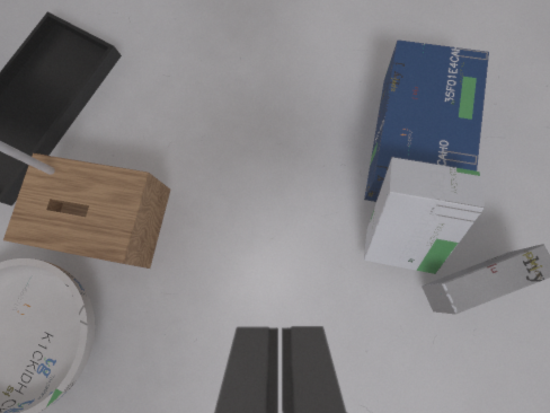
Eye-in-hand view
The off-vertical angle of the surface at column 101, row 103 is 90°.
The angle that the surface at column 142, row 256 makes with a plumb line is 0°.
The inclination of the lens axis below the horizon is 75°.
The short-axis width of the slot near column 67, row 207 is 0.3 in.
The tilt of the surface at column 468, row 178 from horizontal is 23°.
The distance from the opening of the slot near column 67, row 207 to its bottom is 0.5 in.
